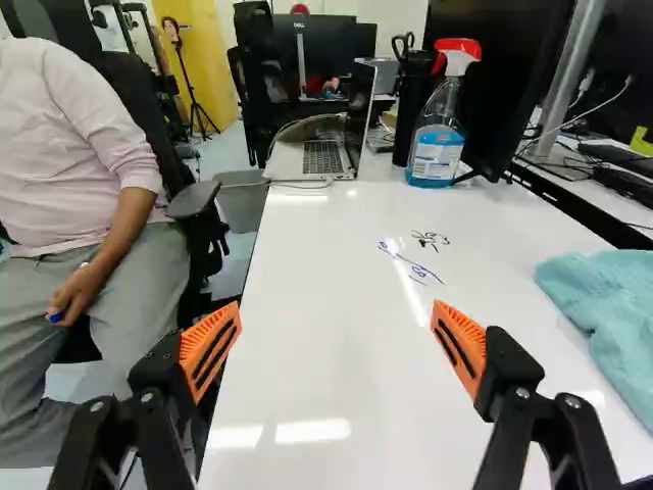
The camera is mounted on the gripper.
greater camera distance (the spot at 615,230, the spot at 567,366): spot at 615,230
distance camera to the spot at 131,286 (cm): 50.4
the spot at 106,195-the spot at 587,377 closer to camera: spot at 587,377
